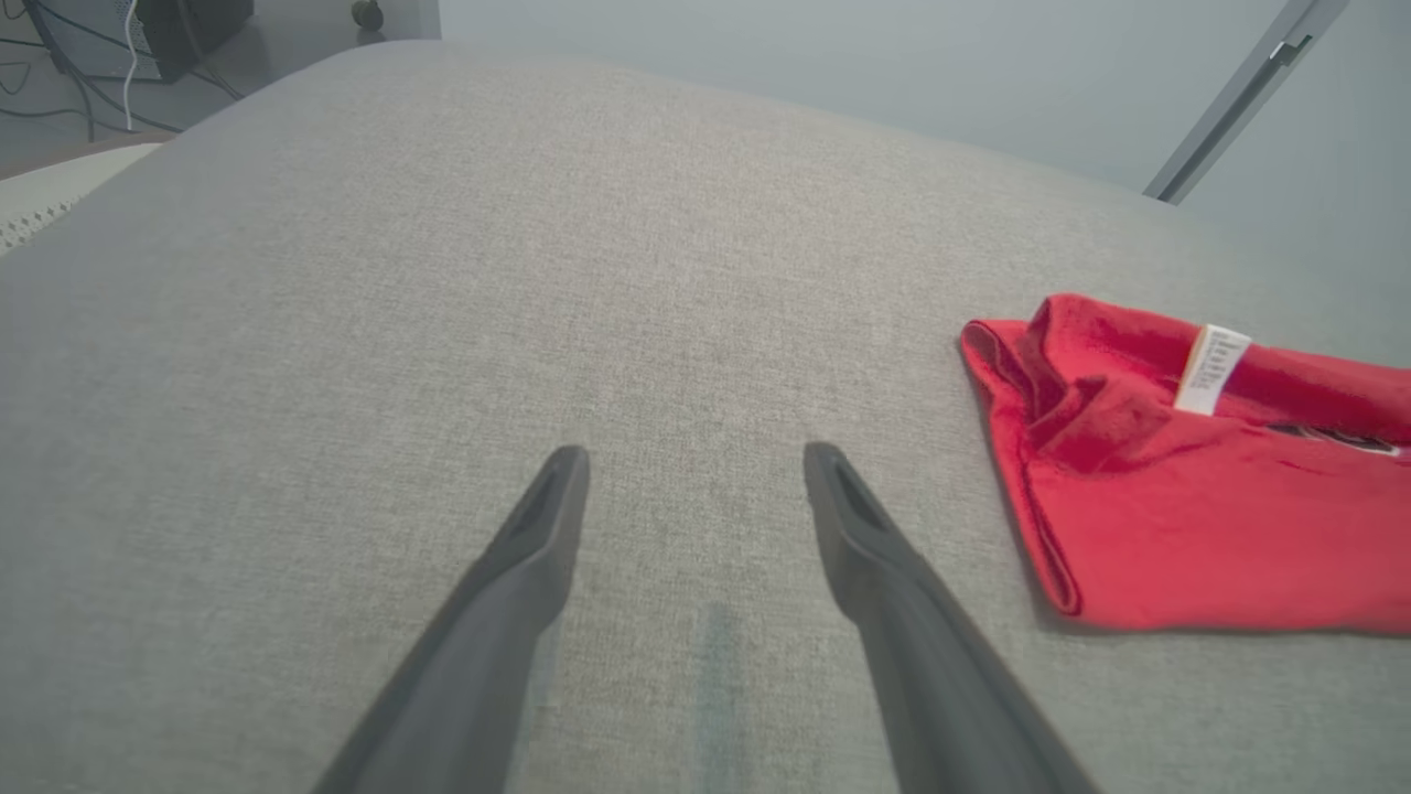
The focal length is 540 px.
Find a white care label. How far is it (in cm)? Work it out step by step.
Location: (1217, 349)
Edges: (1185, 411), (1229, 330)
Apparent size = sqrt((1229 - 1185)^2 + (411 - 330)^2) = 92 px
Physical size ≈ 3.2 cm
Depth = focal length * physical size / apparent size = 540 * 3.2 / 92 = 18.8 cm
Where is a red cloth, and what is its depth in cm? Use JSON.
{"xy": [1207, 519], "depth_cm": 18.0}
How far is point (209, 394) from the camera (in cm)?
15.5
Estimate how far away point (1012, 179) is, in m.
0.358
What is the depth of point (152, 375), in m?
0.156
